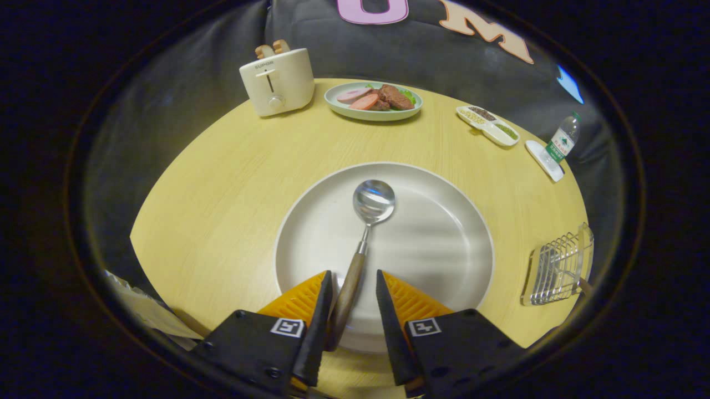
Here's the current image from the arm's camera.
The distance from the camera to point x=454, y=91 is 0.462 m.
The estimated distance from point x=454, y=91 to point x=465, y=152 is 0.447 m.
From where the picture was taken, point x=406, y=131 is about 0.296 m away.
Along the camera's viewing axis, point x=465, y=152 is 0.271 m out.
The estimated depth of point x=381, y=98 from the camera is 0.323 m.
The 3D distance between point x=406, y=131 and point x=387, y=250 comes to 0.247 m.
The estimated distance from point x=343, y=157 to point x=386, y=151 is 0.066 m.
